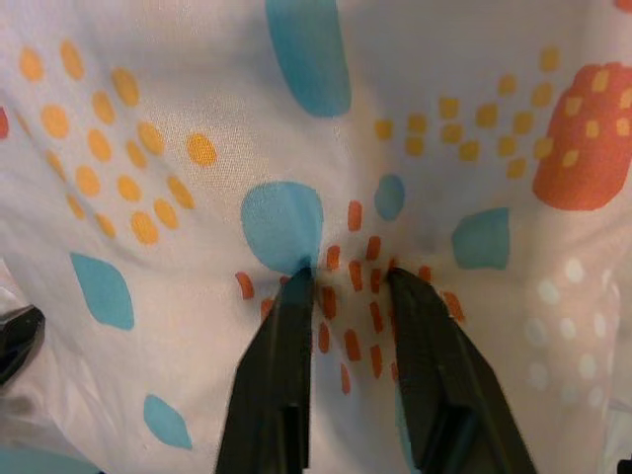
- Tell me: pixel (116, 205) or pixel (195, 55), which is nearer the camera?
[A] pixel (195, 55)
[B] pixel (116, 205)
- [A]
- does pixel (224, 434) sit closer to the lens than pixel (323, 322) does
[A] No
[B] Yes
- [B]
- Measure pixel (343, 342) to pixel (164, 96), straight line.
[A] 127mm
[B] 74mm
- [B]
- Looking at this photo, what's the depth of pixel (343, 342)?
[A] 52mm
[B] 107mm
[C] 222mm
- [B]
